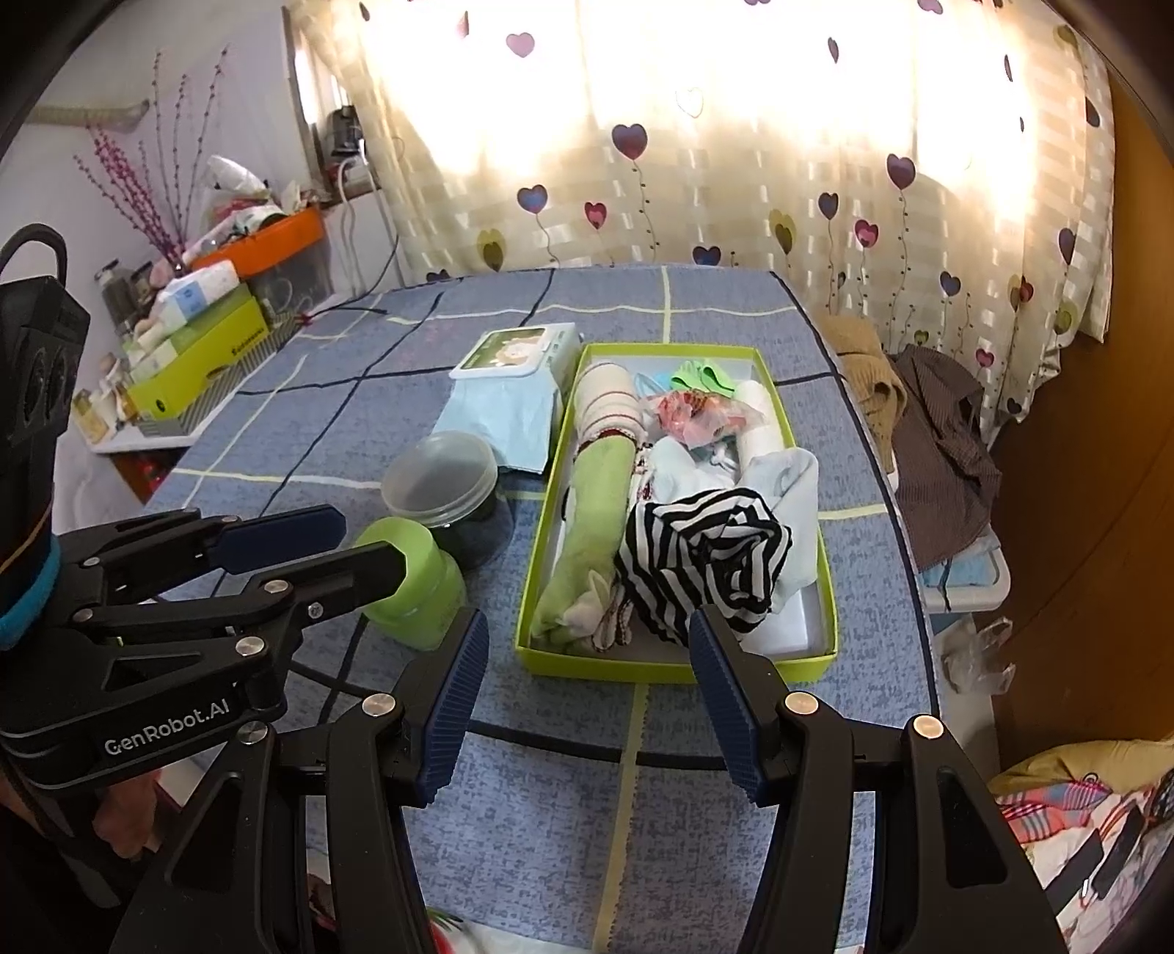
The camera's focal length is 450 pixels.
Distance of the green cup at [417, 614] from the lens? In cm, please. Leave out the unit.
21.0

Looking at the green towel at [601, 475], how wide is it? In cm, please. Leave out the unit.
2.7

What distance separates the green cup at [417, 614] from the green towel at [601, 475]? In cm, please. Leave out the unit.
11.7

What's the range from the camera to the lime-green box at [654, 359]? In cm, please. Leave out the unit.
38.4

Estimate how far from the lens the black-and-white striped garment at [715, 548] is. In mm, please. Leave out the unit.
191

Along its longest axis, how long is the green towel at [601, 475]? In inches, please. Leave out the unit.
4.4

